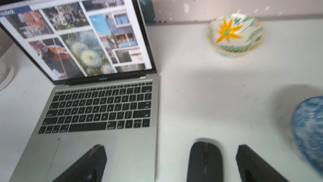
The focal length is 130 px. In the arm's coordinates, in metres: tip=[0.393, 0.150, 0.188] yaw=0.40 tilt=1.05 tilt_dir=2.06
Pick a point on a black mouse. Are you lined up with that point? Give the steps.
Black mouse: pixel (205, 167)
Where the gripper would land if it went straight down: (186, 162)
Error right in the image: about 0.031 m
Error up in the image: about -0.008 m
Image right, in the arm's axes = (cos(yaw), sin(yaw)) = (cos(0.40), sin(0.40)) = (0.921, 0.389)
Image up, in the arm's axes = (-sin(yaw), cos(yaw)) = (-0.389, 0.921)
Move = error right * image right + error up * image up = 0.031 * (0.921, 0.389) + (-0.008) * (-0.389, 0.921) = (0.032, 0.005) m
Goal = tip + move = (0.393, 0.150) + (0.032, 0.005) = (0.425, 0.155) m
Distance to move = sqrt(0.032^2 + 0.005^2) = 0.032 m
Lined up (within 0.02 m)? 0.032 >= 0.02, so no
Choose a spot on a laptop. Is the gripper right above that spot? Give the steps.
Laptop: pixel (124, 152)
Where the gripper would land if it went straight down: (186, 162)
Error right in the image: about -0.123 m
Error up in the image: about 0.015 m
Image right, in the arm's axes = (cos(yaw), sin(yaw)) = (cos(0.40), sin(0.40)) = (0.921, 0.389)
Image up, in the arm's axes = (-sin(yaw), cos(yaw)) = (-0.389, 0.921)
Move = error right * image right + error up * image up = -0.123 * (0.921, 0.389) + 0.015 * (-0.389, 0.921) = (-0.119, -0.034) m
Goal = tip + move = (0.393, 0.150) + (-0.119, -0.034) = (0.274, 0.116) m
Distance to move = sqrt((-0.119)^2 + (-0.034)^2) = 0.124 m
Lined up (within 0.02 m)? 0.124 >= 0.02, so no
